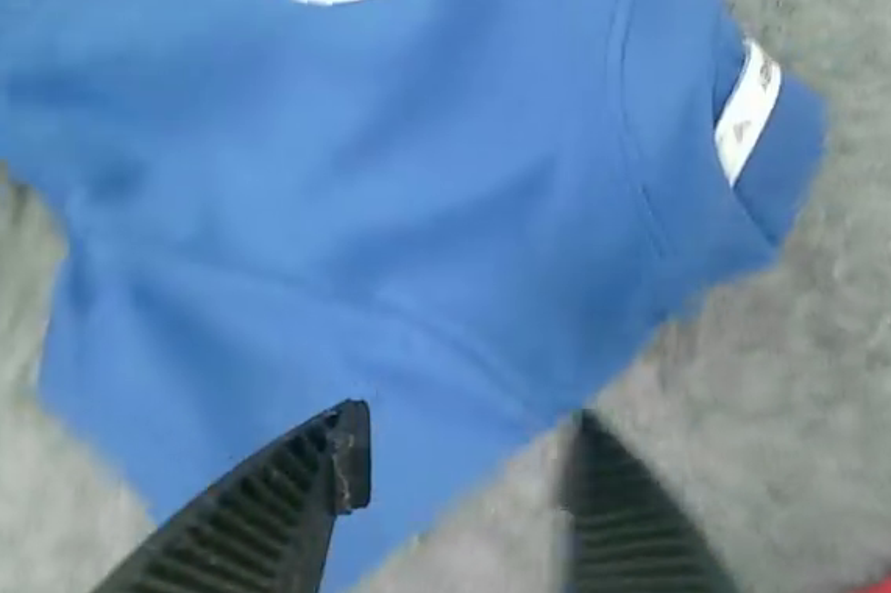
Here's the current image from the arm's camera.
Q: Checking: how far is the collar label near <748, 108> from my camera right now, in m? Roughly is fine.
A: 0.21 m
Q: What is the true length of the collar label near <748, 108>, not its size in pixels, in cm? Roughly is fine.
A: 4 cm
